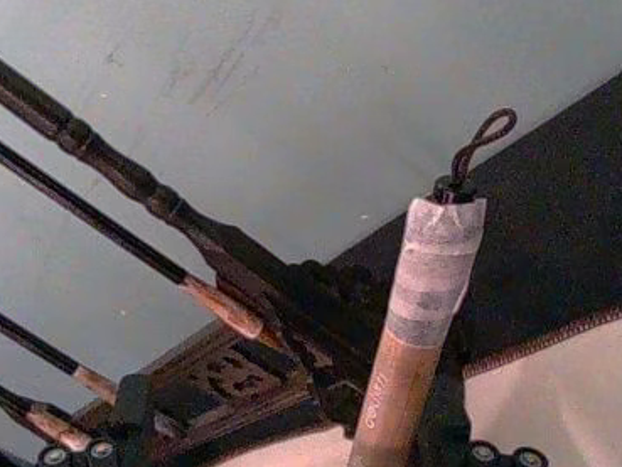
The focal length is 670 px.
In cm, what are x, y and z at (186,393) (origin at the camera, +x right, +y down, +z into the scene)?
(-6.6, 8.4, 35.1)

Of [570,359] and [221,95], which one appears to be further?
[221,95]

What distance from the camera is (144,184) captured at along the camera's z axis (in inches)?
9.48

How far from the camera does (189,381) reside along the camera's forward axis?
1.111ft

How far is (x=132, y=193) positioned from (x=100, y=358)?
539 millimetres

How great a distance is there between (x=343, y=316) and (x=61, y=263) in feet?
1.368

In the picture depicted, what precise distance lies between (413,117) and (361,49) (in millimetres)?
55

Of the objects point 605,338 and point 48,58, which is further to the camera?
point 48,58

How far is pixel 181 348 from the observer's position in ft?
1.071

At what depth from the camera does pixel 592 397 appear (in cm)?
25.3

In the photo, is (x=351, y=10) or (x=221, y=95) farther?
(x=221, y=95)

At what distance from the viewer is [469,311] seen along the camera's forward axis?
0.339 meters

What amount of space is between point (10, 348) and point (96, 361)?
12.0 cm

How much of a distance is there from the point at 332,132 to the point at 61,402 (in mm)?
601

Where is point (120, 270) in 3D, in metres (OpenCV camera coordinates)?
(-0.175, 0.034, 0.599)

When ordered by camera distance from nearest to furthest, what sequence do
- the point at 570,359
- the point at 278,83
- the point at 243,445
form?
the point at 570,359 < the point at 278,83 < the point at 243,445

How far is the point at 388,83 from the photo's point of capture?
0.395m

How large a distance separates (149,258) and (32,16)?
24.8cm

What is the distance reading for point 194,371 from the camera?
33.0 centimetres

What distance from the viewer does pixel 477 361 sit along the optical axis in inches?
12.16

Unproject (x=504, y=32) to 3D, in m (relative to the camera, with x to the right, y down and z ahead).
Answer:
(0.103, -0.108, 0.357)

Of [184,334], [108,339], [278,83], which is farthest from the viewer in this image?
[108,339]

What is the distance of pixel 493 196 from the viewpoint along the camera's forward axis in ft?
1.249
